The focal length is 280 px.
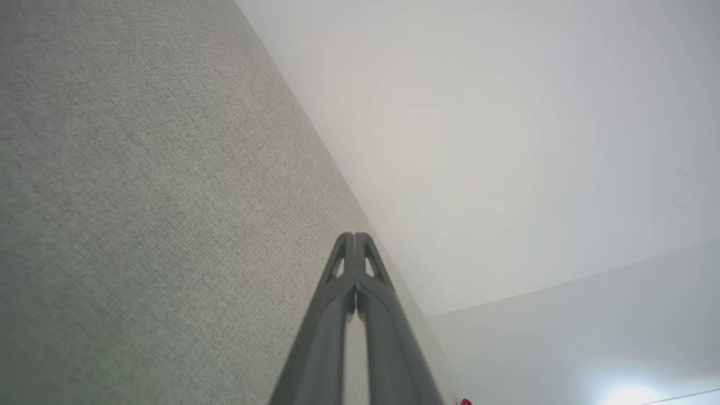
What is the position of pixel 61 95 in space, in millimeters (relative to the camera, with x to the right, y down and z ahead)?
(-158, -54, 140)

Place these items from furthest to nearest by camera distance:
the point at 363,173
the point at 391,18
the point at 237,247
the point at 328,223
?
1. the point at 363,173
2. the point at 391,18
3. the point at 328,223
4. the point at 237,247

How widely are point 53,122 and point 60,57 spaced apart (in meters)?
0.043

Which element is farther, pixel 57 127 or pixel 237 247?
pixel 237 247

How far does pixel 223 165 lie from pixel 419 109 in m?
0.425

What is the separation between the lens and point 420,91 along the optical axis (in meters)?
0.528

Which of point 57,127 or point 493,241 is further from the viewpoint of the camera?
point 493,241

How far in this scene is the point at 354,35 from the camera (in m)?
0.499

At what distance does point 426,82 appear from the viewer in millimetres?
518

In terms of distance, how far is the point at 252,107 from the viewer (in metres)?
0.289

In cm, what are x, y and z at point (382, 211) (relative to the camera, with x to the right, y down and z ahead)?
(6.0, 4.0, 68.4)

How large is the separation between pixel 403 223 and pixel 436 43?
399 mm

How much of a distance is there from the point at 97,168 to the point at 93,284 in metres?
0.061

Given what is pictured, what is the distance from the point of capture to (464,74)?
0.495 meters

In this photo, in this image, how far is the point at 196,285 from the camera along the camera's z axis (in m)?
0.170

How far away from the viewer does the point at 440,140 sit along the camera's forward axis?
1.874 ft

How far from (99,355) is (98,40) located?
0.610 feet

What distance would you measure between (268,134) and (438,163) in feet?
1.327

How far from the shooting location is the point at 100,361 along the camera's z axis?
122 millimetres

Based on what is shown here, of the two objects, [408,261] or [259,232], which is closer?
[259,232]

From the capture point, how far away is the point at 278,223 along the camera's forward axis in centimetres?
25.1

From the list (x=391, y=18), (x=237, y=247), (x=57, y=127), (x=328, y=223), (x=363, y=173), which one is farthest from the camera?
(x=363, y=173)

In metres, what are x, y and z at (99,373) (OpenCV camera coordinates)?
(-0.118, 0.082, 0.121)
